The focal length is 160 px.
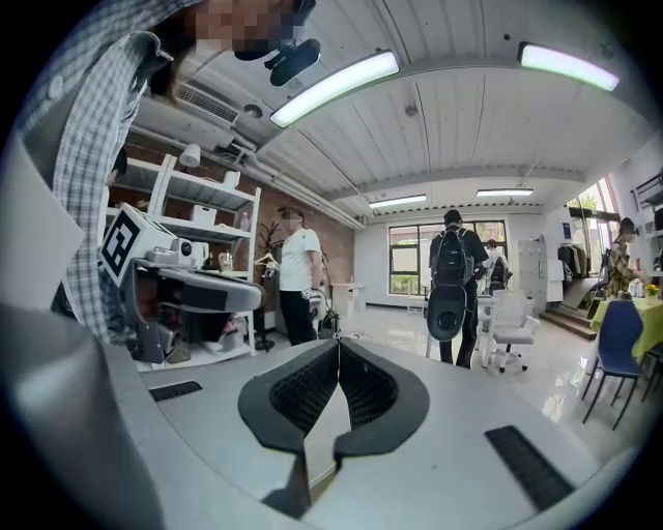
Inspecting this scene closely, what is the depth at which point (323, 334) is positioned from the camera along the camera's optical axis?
2228 mm

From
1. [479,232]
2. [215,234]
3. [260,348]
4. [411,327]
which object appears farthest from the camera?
[479,232]

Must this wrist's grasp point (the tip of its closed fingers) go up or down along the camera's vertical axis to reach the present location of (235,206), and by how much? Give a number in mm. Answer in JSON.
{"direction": "up", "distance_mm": 799}

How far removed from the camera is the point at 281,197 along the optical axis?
8.844 ft

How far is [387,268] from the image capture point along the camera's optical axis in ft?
15.300

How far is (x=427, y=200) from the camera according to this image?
11.364ft

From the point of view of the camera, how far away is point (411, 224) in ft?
14.613

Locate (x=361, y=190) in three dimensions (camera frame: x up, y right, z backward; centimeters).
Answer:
(151.9, 50.0, -304.7)

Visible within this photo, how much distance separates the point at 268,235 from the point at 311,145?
1.472 metres

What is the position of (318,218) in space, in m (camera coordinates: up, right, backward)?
(1.077, -0.430, -3.610)

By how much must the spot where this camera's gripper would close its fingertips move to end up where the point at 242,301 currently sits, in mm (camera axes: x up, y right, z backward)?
(17, -83, -28)

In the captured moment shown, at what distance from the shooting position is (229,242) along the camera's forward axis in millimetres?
1891

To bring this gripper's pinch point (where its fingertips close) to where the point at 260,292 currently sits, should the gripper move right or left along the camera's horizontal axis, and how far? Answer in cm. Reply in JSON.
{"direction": "left", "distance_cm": 7.1}

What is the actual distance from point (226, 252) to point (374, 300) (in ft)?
13.707

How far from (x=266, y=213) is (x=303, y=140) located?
128.8cm

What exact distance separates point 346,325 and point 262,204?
8.804 ft

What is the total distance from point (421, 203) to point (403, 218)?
0.727 metres

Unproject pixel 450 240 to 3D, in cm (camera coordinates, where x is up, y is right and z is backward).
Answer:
(19.6, 93.0, -112.0)

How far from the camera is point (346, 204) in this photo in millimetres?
4040

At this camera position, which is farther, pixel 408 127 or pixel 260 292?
pixel 408 127

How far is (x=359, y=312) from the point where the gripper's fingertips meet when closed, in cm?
416.7

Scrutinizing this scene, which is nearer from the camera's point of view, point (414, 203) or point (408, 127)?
point (408, 127)

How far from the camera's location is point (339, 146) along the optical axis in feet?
6.570

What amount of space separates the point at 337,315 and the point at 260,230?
1812 mm

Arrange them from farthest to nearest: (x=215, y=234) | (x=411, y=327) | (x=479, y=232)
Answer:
(x=479, y=232) → (x=411, y=327) → (x=215, y=234)

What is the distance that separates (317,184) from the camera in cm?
310.1
